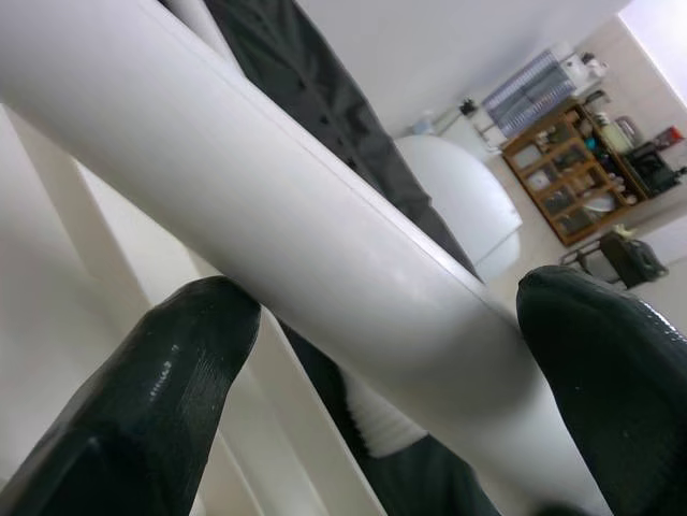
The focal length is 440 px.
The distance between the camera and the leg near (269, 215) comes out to 7.6 cm.
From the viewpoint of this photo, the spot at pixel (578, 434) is 7.6 cm away.
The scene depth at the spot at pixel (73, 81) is 6.9 cm.
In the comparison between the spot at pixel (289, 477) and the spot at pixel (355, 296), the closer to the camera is the spot at pixel (355, 296).
